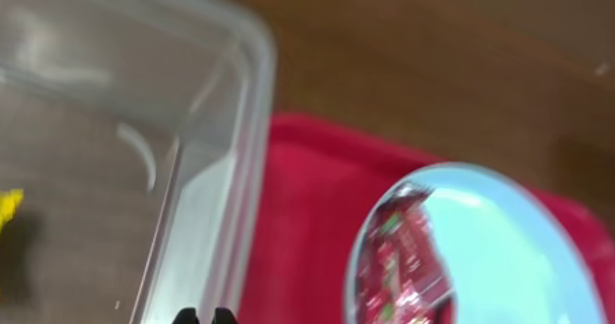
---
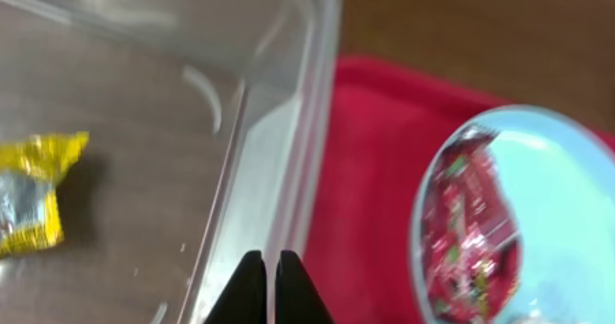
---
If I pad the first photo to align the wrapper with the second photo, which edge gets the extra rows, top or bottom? bottom
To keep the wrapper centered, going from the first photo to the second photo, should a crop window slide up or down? up
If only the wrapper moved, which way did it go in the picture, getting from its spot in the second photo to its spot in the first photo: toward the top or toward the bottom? toward the bottom
